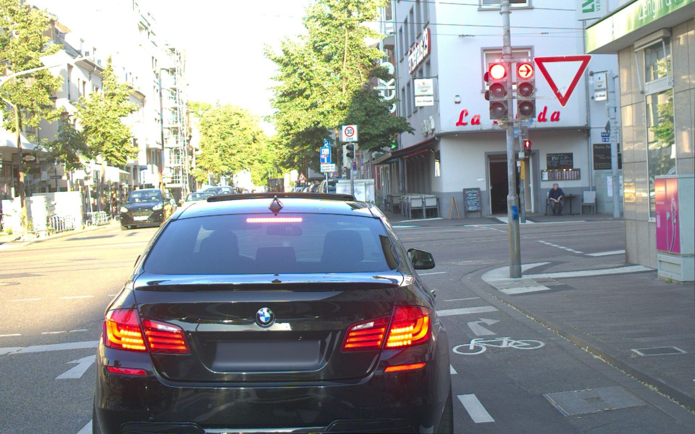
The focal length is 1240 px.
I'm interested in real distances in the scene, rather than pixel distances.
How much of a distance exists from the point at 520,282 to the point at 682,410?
30.7 ft

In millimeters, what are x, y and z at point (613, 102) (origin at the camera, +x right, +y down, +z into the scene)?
(10242, -4183, 47333)

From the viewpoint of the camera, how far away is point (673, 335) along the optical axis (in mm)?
10931

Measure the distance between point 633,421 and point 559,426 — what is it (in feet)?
1.49

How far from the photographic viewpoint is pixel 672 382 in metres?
8.49

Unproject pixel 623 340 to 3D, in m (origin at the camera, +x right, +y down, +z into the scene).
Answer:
(2.41, 1.10, 10.72)

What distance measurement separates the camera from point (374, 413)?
5.65 metres

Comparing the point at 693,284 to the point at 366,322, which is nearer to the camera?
the point at 366,322

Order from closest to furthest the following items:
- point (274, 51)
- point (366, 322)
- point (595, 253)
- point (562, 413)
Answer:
point (366, 322) → point (562, 413) → point (595, 253) → point (274, 51)

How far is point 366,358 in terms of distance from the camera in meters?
5.69

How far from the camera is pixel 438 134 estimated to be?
5199 centimetres

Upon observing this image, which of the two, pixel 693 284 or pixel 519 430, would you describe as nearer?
pixel 519 430

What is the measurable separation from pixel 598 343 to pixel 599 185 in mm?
37298

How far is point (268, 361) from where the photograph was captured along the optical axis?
19.0 ft

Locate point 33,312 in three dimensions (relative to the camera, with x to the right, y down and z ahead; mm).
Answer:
(-3895, 1237, 15478)

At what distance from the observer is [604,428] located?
758 cm

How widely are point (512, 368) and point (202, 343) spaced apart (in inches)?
190

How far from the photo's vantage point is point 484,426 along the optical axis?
25.9ft

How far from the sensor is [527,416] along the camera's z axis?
26.6 feet

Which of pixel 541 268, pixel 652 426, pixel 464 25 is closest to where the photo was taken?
pixel 652 426

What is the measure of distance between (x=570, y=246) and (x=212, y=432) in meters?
20.4

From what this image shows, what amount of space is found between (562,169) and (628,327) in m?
35.8

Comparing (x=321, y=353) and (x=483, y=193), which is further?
(x=483, y=193)
